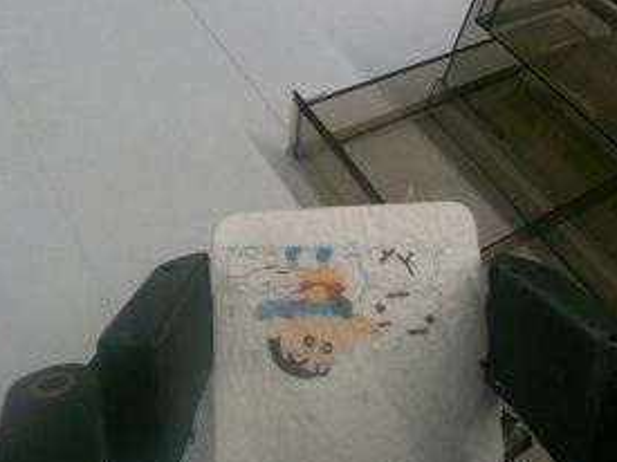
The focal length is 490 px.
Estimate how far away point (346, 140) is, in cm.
20.0
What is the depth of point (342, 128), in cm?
20.0
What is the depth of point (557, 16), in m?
0.163
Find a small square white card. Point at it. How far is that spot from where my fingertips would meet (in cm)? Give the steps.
Where the fingertips would meet: pixel (344, 289), depth ≈ 11.2 cm
Small square white card: pixel (357, 404), depth ≈ 8.5 cm
Forward = object depth - fingertip depth = 8.5 - 11.2 = -2.7 cm
Right of the fingertips ≈ 0.0 cm
Down from the fingertips ≈ 1.9 cm
Straight-line distance = √(forward² + right² + down²) = √((-2.7)² + 0.0² + 1.9²) = 3.3 cm
